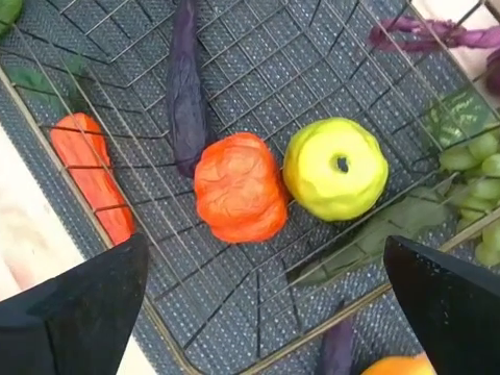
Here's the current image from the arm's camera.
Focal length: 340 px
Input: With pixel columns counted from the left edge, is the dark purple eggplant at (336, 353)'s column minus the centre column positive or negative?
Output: Positive
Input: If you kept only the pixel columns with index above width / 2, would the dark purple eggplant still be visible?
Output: Yes
